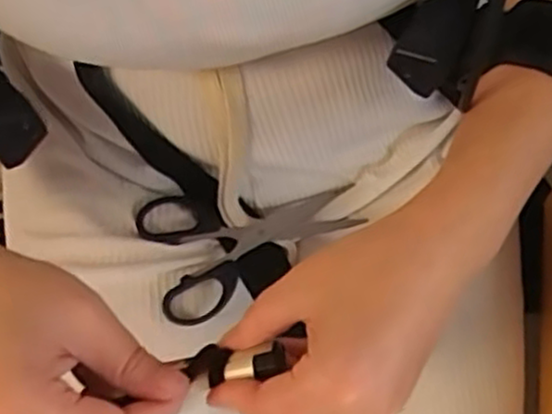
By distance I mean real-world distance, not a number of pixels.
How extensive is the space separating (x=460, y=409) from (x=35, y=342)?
0.256 m

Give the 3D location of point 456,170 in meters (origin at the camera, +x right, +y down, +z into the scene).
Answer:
(0.081, -0.016, 0.320)

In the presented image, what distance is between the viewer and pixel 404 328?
0.951 ft

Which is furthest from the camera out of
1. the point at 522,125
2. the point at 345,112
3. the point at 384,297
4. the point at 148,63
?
the point at 345,112

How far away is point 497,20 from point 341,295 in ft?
0.526

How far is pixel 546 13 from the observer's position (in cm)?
33.9

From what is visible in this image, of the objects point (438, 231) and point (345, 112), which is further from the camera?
point (345, 112)

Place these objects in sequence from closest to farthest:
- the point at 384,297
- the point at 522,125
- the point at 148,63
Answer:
the point at 384,297
the point at 522,125
the point at 148,63

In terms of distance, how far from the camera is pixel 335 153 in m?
0.453

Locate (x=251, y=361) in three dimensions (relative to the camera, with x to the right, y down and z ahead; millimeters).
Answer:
(-11, 70, 329)

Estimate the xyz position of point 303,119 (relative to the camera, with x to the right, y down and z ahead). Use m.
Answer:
(0.017, -0.052, 0.435)

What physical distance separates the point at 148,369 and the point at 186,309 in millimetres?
147

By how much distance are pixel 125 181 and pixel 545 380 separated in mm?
303

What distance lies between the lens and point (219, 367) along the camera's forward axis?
13.00 inches

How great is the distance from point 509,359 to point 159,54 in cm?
29.0

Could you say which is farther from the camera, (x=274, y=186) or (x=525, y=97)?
(x=274, y=186)

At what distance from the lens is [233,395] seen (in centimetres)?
31.7

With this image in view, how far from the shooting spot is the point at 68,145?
0.484 metres

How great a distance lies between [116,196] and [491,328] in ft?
0.837

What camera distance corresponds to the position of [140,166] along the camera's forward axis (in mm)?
477

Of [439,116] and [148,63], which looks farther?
[439,116]

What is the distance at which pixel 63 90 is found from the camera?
0.466 metres

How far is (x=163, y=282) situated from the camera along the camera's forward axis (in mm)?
466
